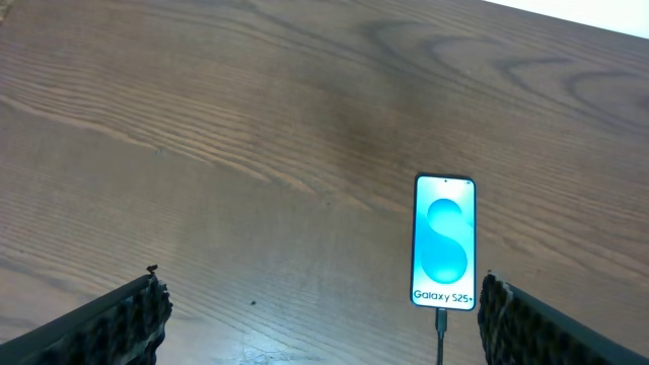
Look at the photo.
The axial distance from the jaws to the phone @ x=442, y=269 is 235 millimetres.
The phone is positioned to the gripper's right.
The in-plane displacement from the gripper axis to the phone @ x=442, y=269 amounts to 138 millimetres right and 192 millimetres down.
